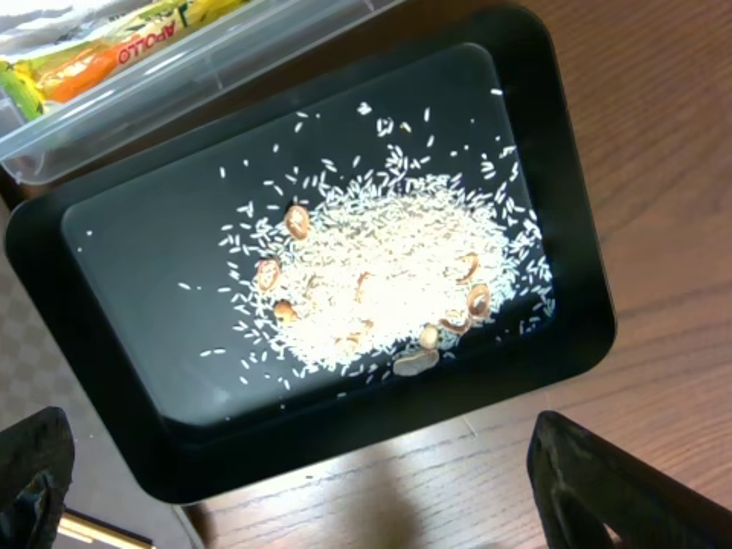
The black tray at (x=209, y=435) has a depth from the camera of 12.4 inches.
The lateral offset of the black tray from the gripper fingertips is 2.2 inches left.
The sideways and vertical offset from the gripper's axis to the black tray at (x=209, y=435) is 2.2 inches left and 6.1 inches down.
